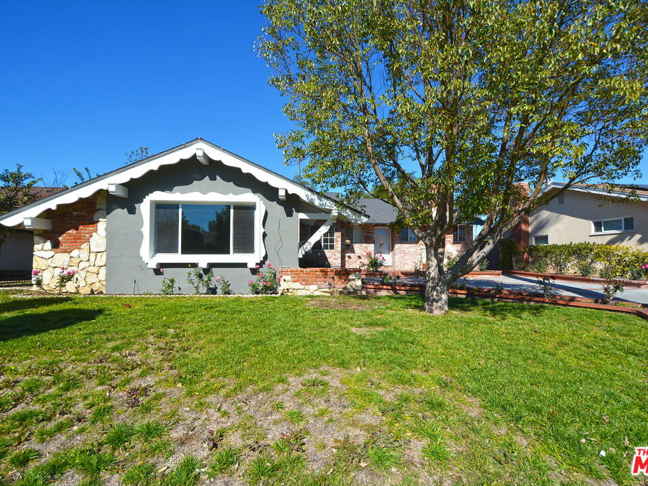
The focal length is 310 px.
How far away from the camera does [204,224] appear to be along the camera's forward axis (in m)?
9.26

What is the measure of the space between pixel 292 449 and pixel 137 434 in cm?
133

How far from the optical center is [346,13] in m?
6.66

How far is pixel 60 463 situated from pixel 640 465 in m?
4.39

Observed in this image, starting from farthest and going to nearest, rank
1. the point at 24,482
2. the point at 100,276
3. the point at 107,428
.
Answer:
the point at 100,276
the point at 107,428
the point at 24,482

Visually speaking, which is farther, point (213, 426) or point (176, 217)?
point (176, 217)

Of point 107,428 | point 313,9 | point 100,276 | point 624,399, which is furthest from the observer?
point 100,276

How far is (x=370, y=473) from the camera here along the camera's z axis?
7.45ft

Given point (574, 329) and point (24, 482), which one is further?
point (574, 329)

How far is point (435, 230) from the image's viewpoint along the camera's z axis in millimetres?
7181

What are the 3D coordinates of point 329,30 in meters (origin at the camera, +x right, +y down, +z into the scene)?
(0.13, -4.74, 6.95)

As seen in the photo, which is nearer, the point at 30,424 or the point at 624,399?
the point at 30,424

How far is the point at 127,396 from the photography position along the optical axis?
3.24 meters

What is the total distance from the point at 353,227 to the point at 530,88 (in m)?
13.4

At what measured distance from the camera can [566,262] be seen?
591 inches

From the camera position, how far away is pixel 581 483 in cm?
222

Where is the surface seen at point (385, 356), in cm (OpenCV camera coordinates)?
(86, 158, 438)

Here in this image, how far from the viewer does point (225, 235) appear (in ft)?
30.6

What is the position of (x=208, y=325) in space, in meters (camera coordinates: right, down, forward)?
(-2.12, 1.50, 5.70)

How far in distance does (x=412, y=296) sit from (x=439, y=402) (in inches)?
264

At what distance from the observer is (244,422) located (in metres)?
2.83

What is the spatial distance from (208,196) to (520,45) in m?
7.93

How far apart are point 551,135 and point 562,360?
12.0 feet
